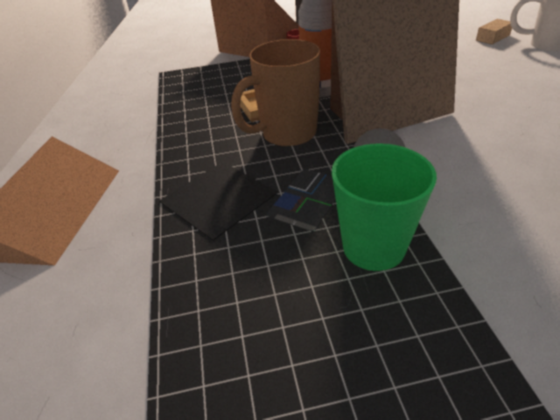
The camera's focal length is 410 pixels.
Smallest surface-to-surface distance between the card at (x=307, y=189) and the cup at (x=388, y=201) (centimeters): 3.0
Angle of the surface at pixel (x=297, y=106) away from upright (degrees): 3
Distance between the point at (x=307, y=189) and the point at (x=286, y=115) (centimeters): 9.6
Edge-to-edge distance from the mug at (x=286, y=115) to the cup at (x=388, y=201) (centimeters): 14.2
